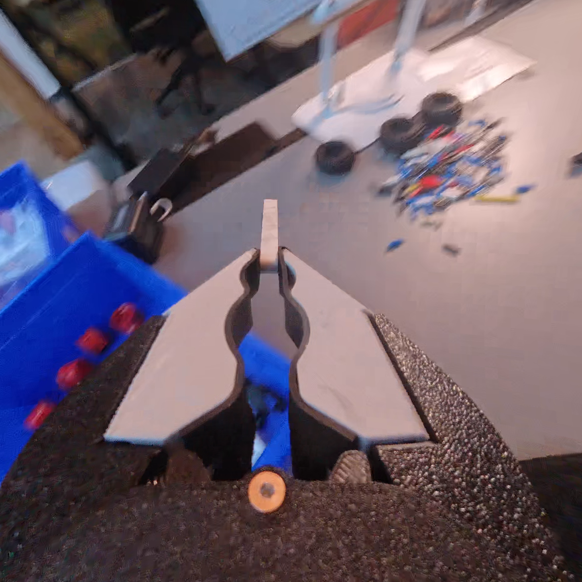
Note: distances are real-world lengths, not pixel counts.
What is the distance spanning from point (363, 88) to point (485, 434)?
560mm

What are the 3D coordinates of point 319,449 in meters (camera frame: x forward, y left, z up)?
(0.075, -0.006, -0.037)

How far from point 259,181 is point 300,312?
40.9 cm

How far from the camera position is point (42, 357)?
1.124ft

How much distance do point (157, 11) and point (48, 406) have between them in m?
2.368

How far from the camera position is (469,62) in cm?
48.2

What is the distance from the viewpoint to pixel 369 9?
174.3 cm

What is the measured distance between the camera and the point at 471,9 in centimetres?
55.2

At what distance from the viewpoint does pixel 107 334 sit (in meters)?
0.388

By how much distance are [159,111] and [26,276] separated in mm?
2292

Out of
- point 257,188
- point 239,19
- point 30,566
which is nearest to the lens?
point 30,566

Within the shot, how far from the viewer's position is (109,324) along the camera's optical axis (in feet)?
1.278

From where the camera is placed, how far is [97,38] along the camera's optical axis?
333.1 centimetres

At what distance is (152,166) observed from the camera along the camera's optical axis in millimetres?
514

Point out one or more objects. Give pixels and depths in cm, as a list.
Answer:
- grey table (474, 340): 28.4 cm
- thin grey flat beam (269, 227): 15.0 cm

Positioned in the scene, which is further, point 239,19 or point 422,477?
point 239,19

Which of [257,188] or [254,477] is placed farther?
[257,188]

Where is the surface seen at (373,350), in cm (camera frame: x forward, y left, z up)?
(8.6, -2.1, -1.5)
